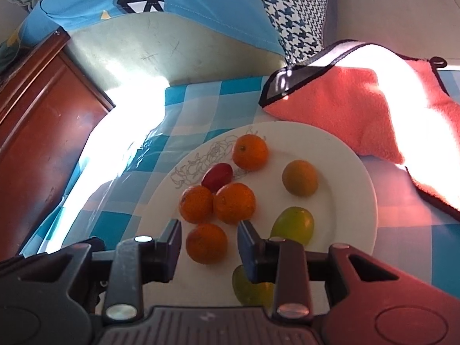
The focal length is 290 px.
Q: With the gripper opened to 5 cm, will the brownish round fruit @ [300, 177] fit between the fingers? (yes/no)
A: yes
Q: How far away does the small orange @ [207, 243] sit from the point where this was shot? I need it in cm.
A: 20.9 cm
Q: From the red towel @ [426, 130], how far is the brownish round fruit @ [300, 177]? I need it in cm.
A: 10.3 cm
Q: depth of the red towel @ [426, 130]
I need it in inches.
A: 6.4 in
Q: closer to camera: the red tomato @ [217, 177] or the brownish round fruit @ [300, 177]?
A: the brownish round fruit
